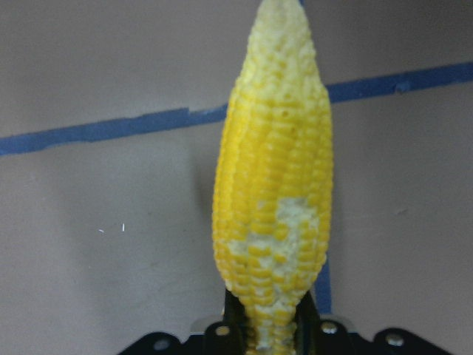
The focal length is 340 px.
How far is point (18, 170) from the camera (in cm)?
21.0
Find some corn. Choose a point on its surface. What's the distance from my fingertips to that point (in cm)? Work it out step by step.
Where the fingertips would meet: pixel (265, 301), depth ≈ 16.0 cm
Corn: pixel (273, 190), depth ≈ 12.1 cm
Forward = object depth - fingertip depth = 12.1 - 16.0 = -3.9 cm
Right of the fingertips ≈ 0.0 cm
Down from the fingertips ≈ -5.4 cm
Distance = √(forward² + right² + down²) = √((-3.9)² + 0.0² + (-5.4)²) = 6.7 cm
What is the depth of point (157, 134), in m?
0.208
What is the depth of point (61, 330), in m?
0.239
